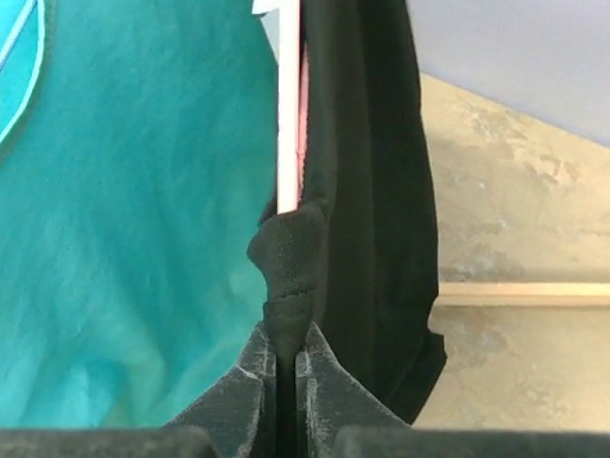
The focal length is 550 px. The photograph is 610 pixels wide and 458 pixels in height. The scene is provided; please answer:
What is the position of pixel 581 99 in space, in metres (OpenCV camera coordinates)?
(0.300, -0.140, 0.610)

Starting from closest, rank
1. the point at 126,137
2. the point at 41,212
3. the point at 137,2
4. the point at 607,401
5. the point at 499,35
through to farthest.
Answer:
1. the point at 41,212
2. the point at 137,2
3. the point at 126,137
4. the point at 607,401
5. the point at 499,35

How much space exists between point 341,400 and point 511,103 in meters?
0.652

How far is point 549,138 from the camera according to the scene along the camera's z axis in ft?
2.124

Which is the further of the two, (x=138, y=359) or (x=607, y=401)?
(x=607, y=401)

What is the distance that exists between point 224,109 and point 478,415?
0.374 m

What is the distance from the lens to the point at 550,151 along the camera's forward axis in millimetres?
640

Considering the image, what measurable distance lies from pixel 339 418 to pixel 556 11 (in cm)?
57.6

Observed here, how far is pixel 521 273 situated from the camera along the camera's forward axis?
0.581 metres

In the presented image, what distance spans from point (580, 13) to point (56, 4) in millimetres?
478

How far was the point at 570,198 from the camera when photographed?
2.013 feet

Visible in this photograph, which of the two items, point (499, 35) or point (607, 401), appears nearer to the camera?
point (607, 401)

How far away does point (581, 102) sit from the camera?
2.013 feet

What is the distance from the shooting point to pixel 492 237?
23.67 inches

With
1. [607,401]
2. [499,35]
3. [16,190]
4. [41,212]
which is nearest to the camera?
[16,190]

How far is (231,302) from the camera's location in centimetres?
54.4

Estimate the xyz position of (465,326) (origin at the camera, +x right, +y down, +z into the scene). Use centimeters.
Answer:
(16.6, 10.1, 56.2)

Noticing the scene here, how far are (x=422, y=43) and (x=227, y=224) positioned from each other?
1.158 ft

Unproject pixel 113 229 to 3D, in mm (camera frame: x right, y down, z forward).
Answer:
(-120, 0, 339)

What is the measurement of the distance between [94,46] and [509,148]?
50.2 centimetres

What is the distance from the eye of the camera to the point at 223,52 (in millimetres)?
370

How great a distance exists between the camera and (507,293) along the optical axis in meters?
0.536

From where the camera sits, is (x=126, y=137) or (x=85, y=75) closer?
(x=85, y=75)
